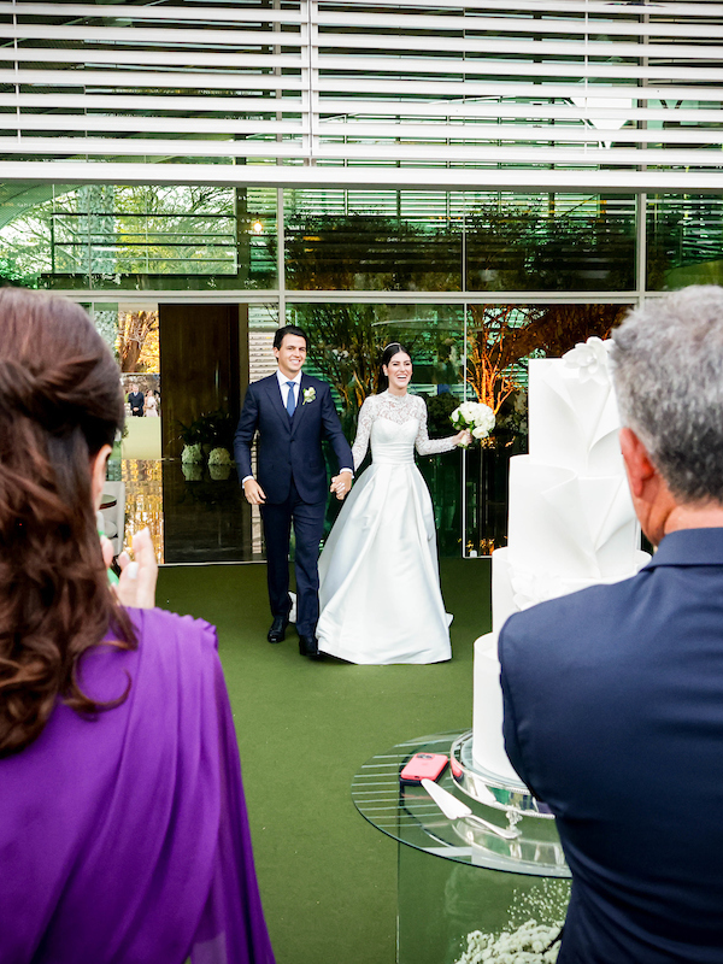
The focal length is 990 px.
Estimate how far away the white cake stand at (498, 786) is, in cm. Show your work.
Opposite edges: (464, 733), (551, 818)
Actual span across the line of sight ≈ 30.9 cm
Apparent span = √((551 − 464)² + (818 − 733)²) = 122 px
Distance from the camera = focal length × actual span ÷ apparent span = 990 × 30.9 ÷ 122 = 250.7 cm
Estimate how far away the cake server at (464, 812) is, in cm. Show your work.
Opposite edges: (428, 794), (519, 831)
Actual span across the line of sight ≈ 24.6 cm
Apparent span = √((519 − 428)² + (831 − 794)²) = 98 px
Distance from the camera = focal length × actual span ÷ apparent span = 990 × 24.6 ÷ 98 = 248.5 cm
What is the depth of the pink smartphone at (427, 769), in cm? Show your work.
Opposite edges: (406, 763), (446, 767)
Actual span across the line of sight ≈ 11.0 cm
Apparent span = √((446 − 406)² + (767 − 763)²) = 40 px
Distance from the camera = focal length × actual span ÷ apparent span = 990 × 11.0 ÷ 40 = 272.2 cm
